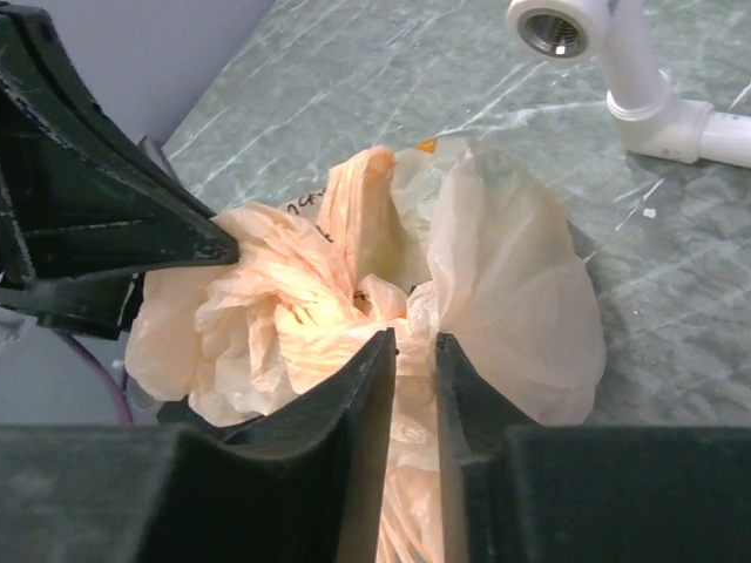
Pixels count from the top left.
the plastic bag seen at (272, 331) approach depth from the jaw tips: 4.3 cm
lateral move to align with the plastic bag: 6.4 cm left
